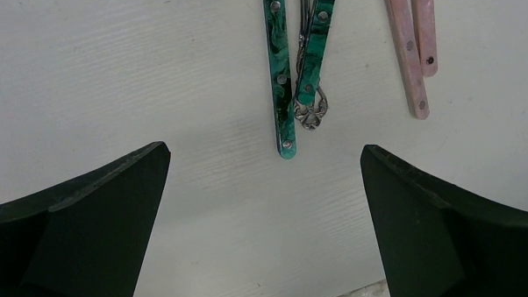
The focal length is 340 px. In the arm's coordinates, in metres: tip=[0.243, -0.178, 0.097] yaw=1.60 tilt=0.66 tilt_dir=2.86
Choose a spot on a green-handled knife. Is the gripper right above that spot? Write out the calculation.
Green-handled knife: at (281, 71)
Spot straight below the gripper: (240, 104)
Gap right in the picture ≈ 0.026 m
Gap up in the picture ≈ 0.022 m
Picture right, in the arm's axes = (cos(yaw), sin(yaw)) = (cos(1.60), sin(1.60)) = (-0.029, 1.000)
Picture up, in the arm's axes = (-sin(yaw), cos(yaw)) = (-1.000, -0.029)
Move = gap right × picture right + gap up × picture up = 0.026 × (-0.029, 1.000) + 0.022 × (-1.000, -0.029) = (-0.023, 0.025) m
Target = tip + move = (0.243, -0.178) + (-0.023, 0.025) = (0.220, -0.153) m
Distance to move = √((-0.023)² + 0.025²) = 0.034 m
Lined up (within 0.02 m)? 0.034 ≥ 0.02, so no
